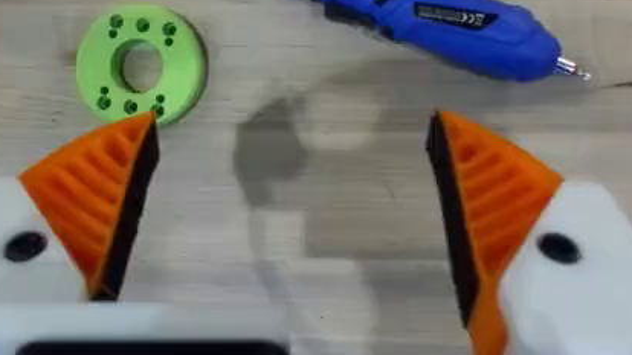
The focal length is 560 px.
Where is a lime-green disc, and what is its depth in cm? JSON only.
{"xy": [138, 23], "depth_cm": 39.0}
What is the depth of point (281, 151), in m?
0.396
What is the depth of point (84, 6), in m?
0.412
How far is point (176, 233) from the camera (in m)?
0.401
